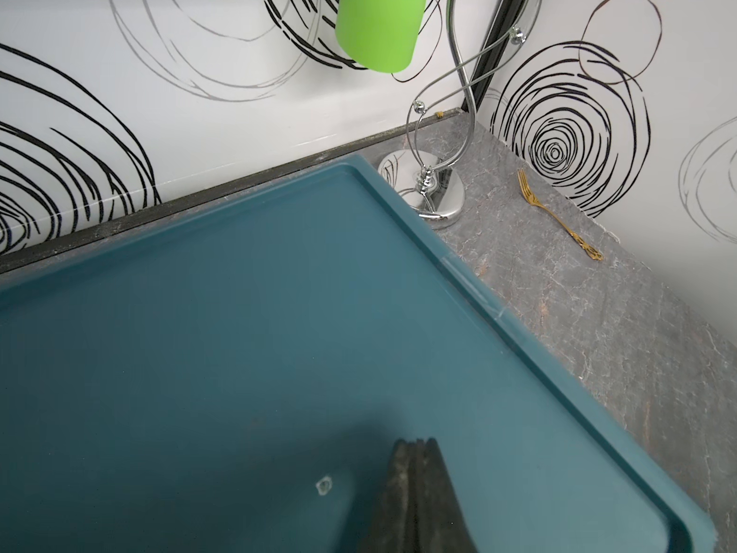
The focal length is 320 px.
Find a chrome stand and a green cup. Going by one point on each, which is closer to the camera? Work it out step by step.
Chrome stand: at (421, 176), depth ≈ 48.1 cm
Green cup: at (380, 13), depth ≈ 28.5 cm
Depths: 28.5 < 48.1
Answer: green cup
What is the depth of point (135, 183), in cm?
35.9
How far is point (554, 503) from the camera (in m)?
0.10
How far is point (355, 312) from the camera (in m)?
0.12
